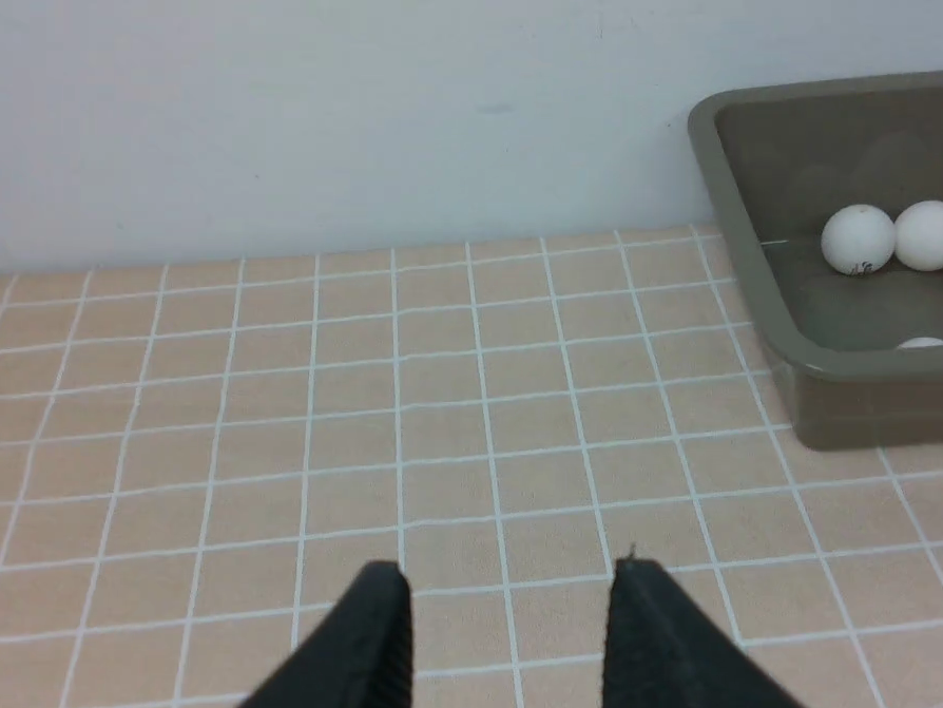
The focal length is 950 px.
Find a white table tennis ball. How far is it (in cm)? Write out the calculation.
Position in the image: (858, 233)
Edges: (821, 240), (895, 240)
Size in the image = 895 - 821 = 74 px
True size ≈ 4.0 cm
Distance = focal length * true size / size in the image = 950 * 4.0 / 74 = 51.4 cm
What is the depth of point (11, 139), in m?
0.551
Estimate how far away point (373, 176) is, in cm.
58.1
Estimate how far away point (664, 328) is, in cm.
54.6
